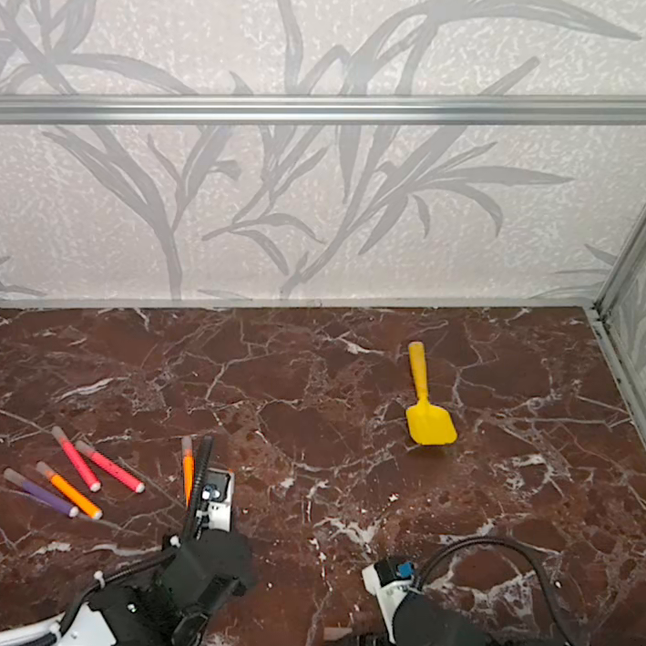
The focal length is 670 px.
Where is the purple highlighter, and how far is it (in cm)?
(14, 477), 100.1 cm
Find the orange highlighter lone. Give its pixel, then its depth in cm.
(93, 510), 96.5 cm
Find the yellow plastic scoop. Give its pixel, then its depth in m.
(429, 424), 1.060 m
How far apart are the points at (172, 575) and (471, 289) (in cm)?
87.3
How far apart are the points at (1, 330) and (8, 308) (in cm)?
5.7
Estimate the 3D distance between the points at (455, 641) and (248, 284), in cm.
77.5
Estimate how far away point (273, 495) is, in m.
0.989
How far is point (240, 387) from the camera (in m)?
1.123
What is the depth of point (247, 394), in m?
1.112
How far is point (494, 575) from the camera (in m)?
0.918
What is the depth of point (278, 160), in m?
1.066
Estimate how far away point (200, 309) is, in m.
1.240
